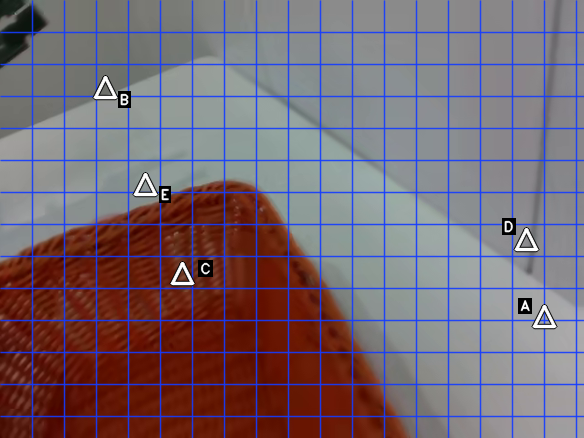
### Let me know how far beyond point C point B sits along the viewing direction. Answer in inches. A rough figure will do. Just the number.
21

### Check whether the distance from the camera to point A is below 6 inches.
no

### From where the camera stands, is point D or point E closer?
point D

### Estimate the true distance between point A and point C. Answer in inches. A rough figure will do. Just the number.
9

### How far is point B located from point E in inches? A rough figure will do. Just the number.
17

